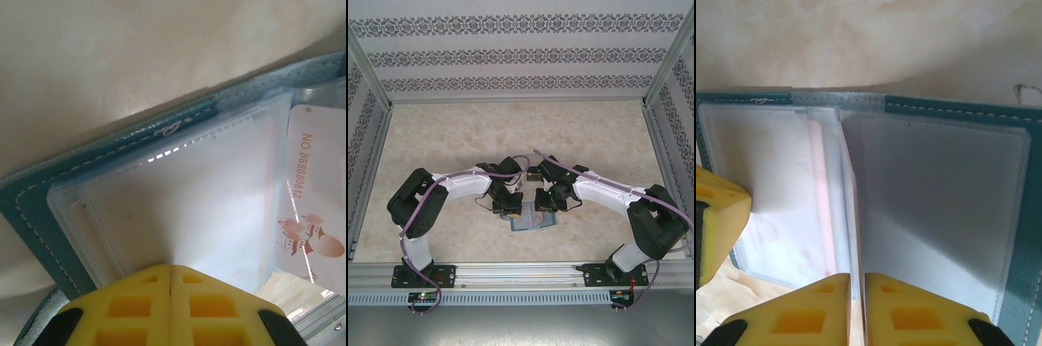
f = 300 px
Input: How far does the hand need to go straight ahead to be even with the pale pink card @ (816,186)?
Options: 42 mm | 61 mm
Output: 42 mm
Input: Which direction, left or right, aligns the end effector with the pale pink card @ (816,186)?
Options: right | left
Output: left
